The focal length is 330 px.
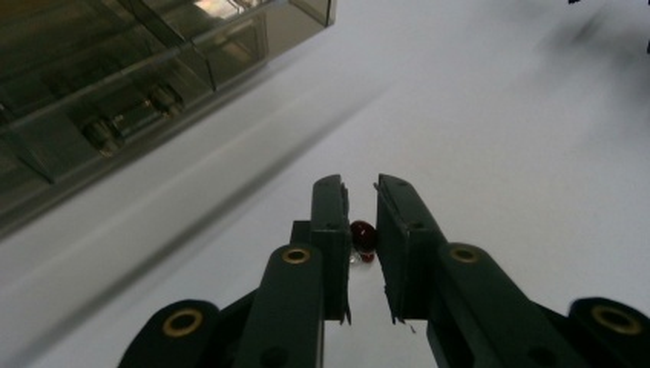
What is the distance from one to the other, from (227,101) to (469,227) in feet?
0.603

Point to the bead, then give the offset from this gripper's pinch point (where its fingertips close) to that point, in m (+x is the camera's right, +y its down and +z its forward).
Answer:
(364, 235), offset (0.001, 0.007, -0.021)

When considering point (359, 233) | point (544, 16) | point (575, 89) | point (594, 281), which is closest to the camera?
point (359, 233)

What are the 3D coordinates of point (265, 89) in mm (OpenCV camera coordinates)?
(-44, -71, 248)

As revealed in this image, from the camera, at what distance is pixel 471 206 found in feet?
0.690

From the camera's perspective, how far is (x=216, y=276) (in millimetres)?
177

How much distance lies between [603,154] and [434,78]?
13.3 centimetres

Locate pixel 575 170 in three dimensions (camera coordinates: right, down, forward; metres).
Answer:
(0.175, -0.009, 0.230)

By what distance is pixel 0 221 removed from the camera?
18.4 centimetres

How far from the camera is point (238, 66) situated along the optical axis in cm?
15.0

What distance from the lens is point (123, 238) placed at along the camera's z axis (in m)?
0.184

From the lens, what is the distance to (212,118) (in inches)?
9.08

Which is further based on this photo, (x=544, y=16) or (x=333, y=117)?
(x=544, y=16)

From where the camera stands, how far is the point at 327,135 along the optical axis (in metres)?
0.230

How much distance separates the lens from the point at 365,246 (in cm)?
9.3

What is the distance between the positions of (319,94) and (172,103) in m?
0.141

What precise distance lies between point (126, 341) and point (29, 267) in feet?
0.224

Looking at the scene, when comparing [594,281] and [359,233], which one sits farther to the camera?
[594,281]
